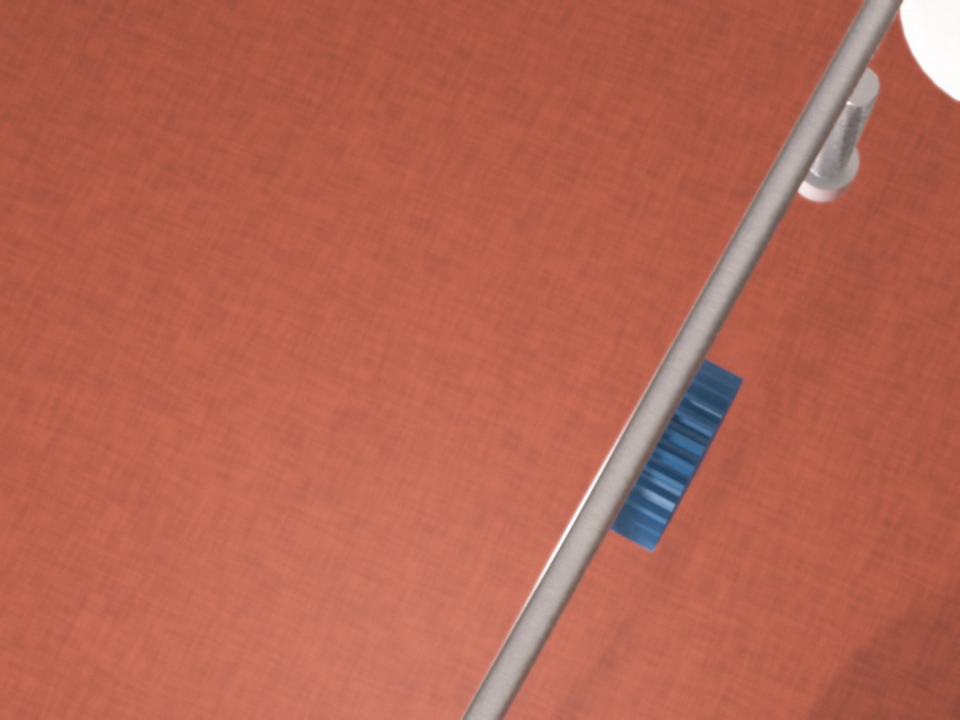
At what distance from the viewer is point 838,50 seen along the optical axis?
2.129 ft

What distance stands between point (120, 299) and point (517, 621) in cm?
49.4

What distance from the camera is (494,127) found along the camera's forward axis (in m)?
1.094

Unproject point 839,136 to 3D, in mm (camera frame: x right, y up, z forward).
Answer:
(98, 61, 715)

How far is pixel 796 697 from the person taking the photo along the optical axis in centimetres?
103.3

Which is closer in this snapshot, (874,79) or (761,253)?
(761,253)

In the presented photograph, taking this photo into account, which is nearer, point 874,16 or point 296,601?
point 874,16

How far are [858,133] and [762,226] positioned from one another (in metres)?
0.094

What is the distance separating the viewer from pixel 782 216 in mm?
638

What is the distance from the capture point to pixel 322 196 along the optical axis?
108.5 centimetres

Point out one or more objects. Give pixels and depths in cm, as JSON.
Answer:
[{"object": "gear", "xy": [677, 456], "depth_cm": 63.5}]

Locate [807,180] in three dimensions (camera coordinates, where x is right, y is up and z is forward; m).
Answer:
(0.093, 0.051, 0.748)

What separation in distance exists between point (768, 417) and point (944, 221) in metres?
0.113

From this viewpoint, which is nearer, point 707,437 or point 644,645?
point 707,437

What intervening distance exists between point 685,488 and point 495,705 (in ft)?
0.273

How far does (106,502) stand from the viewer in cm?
105.0

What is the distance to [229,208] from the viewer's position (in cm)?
108.3

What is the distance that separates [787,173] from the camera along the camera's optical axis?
2.093 feet
